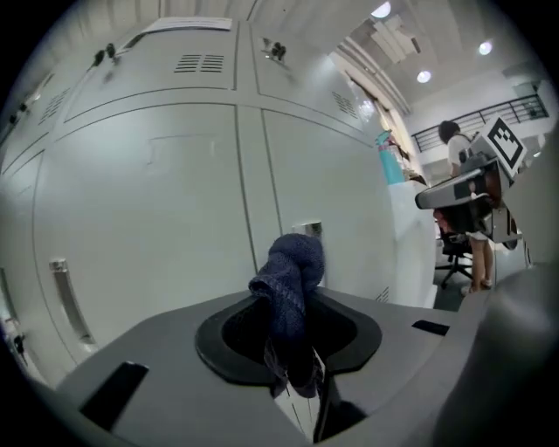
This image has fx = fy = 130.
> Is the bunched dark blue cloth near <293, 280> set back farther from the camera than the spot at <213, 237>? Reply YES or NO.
NO
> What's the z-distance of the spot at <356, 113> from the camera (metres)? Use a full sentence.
Looking through the camera, the spot at <356, 113> is about 0.245 meters away.
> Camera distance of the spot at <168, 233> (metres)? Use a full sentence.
From the look of it, the spot at <168, 233> is 0.091 meters from the camera.
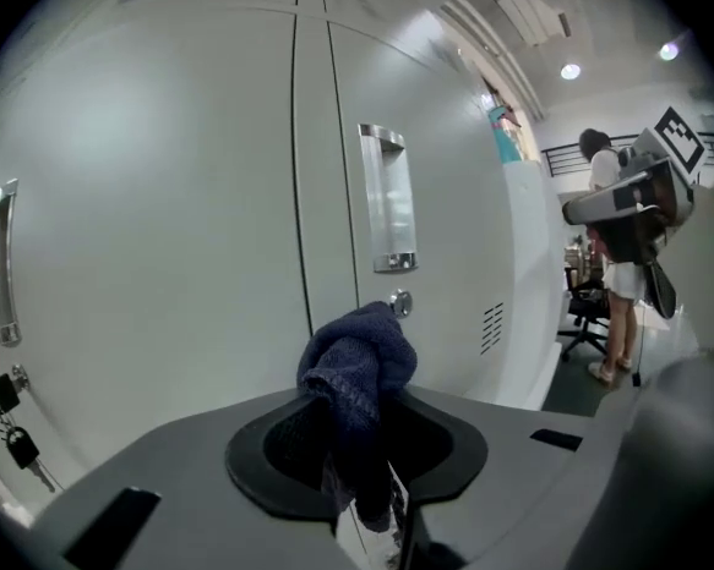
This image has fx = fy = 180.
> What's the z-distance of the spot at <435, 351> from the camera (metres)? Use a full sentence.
Looking through the camera, the spot at <435, 351> is about 0.160 meters away.
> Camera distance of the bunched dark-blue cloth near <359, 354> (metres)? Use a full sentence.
From the look of it, the bunched dark-blue cloth near <359, 354> is 0.091 meters from the camera.
